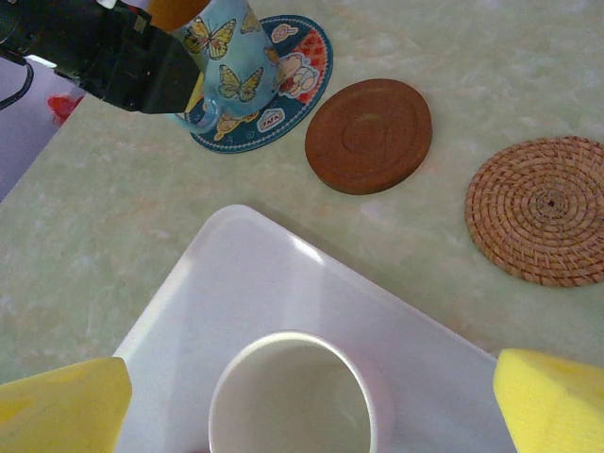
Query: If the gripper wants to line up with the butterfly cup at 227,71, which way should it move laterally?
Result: left
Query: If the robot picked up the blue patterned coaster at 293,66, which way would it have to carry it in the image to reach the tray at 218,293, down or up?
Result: down
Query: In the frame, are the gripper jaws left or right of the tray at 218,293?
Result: right
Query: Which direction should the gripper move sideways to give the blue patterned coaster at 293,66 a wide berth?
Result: right
